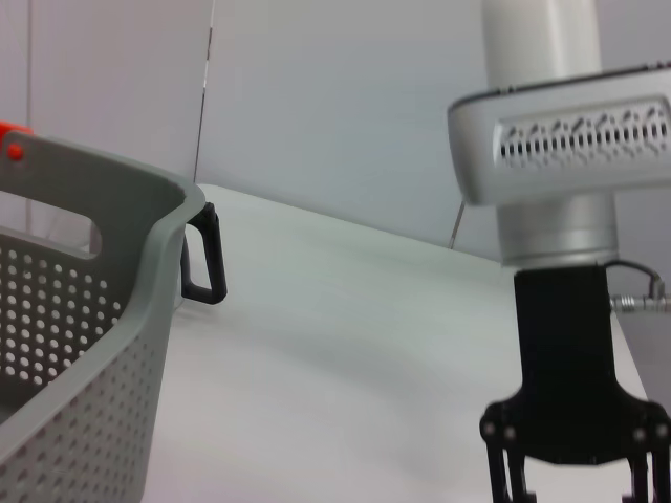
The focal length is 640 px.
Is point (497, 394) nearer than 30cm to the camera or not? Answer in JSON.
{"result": false}
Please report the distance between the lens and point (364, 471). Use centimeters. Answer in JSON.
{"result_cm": 44.5}
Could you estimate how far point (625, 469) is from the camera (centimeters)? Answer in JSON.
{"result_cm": 51.4}
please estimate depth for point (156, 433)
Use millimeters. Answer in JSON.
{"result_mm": 438}
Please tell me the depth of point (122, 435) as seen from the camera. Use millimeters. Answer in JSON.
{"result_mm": 301}
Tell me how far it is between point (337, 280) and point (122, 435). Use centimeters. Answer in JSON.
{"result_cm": 43.2}
